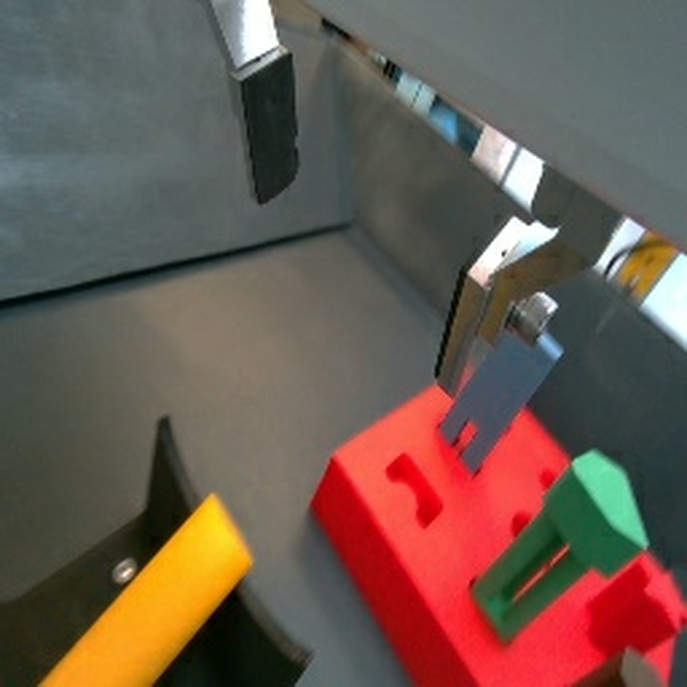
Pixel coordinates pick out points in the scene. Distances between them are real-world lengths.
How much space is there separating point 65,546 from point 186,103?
333mm

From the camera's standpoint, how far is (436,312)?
1.899ft

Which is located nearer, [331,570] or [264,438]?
[331,570]

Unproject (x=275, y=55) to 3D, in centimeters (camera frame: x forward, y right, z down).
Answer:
(14.2, -2.1, -7.4)

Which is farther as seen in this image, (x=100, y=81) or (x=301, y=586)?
(x=100, y=81)

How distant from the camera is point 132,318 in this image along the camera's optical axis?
0.358 metres

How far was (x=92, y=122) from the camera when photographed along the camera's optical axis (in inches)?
14.19

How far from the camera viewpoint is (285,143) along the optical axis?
0.157 m

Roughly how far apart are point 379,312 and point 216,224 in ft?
0.684

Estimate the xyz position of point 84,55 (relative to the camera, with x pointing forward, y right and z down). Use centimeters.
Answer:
(35.9, -21.8, -18.8)

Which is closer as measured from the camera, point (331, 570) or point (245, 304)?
point (331, 570)

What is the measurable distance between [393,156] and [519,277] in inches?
20.61

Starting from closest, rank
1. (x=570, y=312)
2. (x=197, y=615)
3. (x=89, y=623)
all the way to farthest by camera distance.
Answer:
1. (x=197, y=615)
2. (x=89, y=623)
3. (x=570, y=312)

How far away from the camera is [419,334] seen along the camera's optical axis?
53.0 cm

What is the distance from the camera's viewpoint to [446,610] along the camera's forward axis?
0.843ft

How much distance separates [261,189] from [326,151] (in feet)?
1.509

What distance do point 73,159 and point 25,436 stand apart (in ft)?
0.593

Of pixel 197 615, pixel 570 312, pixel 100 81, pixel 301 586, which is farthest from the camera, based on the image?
pixel 570 312

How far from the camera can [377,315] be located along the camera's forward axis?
1.689 ft

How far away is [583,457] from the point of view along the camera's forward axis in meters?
0.222

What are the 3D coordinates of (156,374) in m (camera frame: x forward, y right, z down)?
(0.334, -0.143, 0.019)

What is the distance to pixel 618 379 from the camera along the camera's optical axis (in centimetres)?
46.8

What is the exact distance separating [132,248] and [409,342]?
310 millimetres
